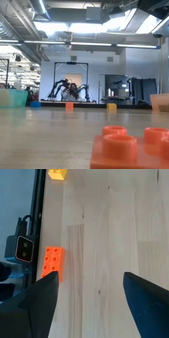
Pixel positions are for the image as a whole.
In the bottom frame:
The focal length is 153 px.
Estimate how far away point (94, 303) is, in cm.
25.6
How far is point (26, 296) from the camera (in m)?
0.068
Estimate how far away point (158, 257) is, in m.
0.242
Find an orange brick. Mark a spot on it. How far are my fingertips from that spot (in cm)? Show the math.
Where the fingertips would meet: pixel (92, 279), depth ~ 10.9 cm
Orange brick: pixel (52, 261), depth ~ 27.2 cm
Forward = object depth - fingertip depth = 27.2 - 10.9 = 16.3 cm
Right of the fingertips ~ -5.4 cm
Down from the fingertips ~ -0.4 cm
Straight-line distance = sqrt(forward**2 + right**2 + down**2) = sqrt(16.3**2 + (-5.4)**2 + (-0.4)**2) = 17.2 cm
